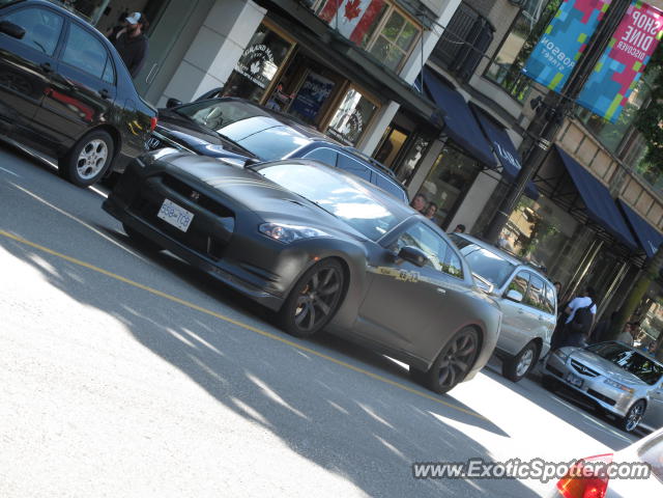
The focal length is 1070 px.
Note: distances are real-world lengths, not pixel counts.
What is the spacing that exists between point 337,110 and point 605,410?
9.89m

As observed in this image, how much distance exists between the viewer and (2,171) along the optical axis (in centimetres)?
1042

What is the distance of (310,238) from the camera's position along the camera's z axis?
898cm

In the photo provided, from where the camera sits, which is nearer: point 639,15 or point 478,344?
point 478,344

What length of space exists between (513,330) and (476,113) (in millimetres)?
12763

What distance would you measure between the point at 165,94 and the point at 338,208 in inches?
443

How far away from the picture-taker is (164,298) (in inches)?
319

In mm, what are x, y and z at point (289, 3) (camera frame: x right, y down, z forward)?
(-800, -4670, 20406)

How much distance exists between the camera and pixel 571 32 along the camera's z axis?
19156 mm

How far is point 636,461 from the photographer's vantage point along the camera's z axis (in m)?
4.35

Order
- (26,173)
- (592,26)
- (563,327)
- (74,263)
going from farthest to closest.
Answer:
(563,327) > (592,26) > (26,173) > (74,263)

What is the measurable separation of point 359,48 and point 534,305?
304 inches

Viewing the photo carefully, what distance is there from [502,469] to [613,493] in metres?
4.67

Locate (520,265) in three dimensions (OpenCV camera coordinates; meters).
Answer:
(3.01, 0.26, 17.06)

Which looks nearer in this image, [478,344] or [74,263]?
[74,263]

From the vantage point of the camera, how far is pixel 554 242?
116ft

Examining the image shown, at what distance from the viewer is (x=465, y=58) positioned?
27.8 meters

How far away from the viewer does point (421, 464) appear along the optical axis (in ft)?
24.1

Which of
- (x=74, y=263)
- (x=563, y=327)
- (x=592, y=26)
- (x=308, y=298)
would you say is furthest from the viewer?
(x=563, y=327)

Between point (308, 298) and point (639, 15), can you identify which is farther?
point (639, 15)

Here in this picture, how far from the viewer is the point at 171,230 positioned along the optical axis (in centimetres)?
923

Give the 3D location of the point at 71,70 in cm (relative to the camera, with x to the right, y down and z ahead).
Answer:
(-281, -194, 1161)

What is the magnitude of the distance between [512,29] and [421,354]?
20.2m
